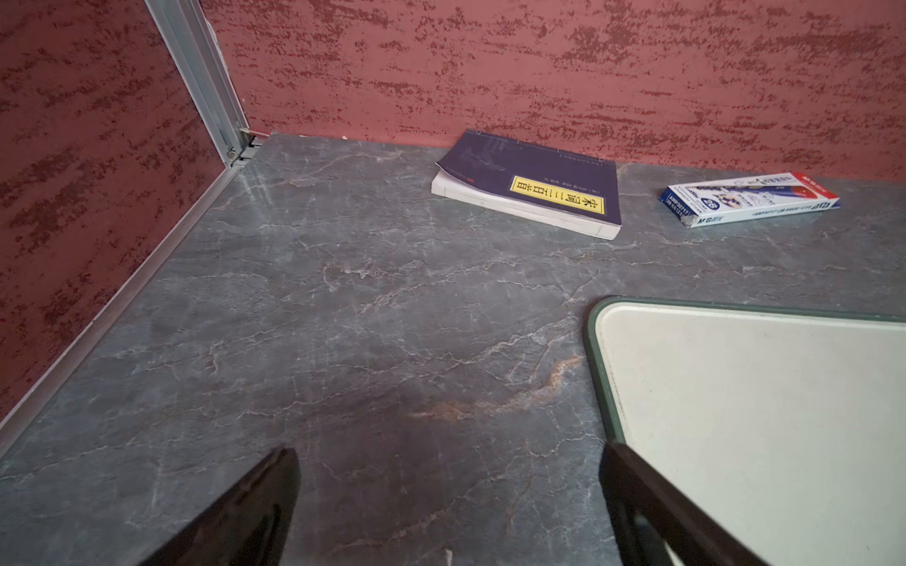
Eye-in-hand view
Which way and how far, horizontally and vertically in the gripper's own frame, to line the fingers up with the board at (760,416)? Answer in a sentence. Move the gripper 19.4 centimeters to the right and 7.2 centimeters down.
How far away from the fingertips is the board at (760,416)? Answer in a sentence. It's 22.1 centimeters.
